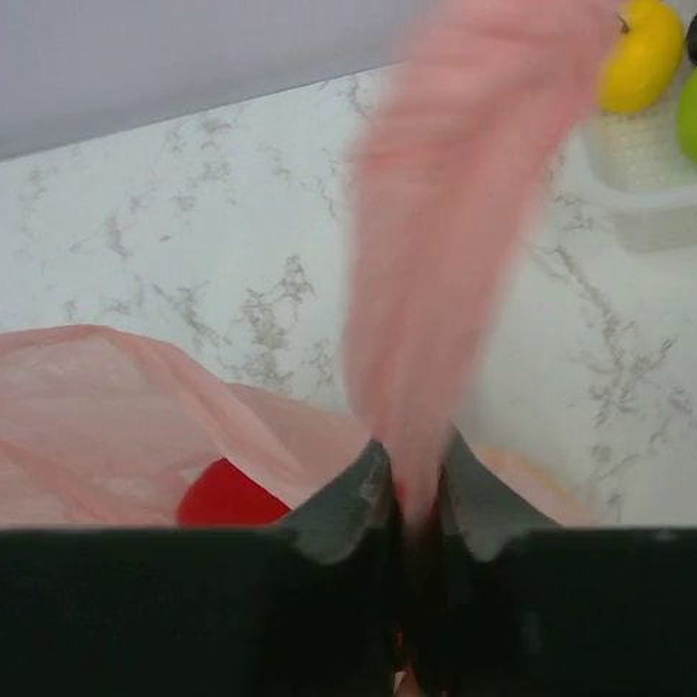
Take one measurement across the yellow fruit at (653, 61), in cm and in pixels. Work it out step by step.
Physical size ≈ 5.0 cm
Edge pixels: (614, 49), (677, 69)
Apparent size = √((677 - 614)² + (69 - 49)²) = 66 px
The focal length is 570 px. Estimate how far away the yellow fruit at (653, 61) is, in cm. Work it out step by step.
Distance = focal length · physical size / apparent size = 570 · 5.0 / 66 = 43.2 cm
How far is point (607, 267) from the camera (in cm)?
42.2
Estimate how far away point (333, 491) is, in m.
0.095
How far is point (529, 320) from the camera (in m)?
0.420
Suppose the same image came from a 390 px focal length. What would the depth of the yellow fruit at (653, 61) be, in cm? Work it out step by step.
Distance = focal length · physical size / apparent size = 390 · 5.0 / 66 = 29.5 cm
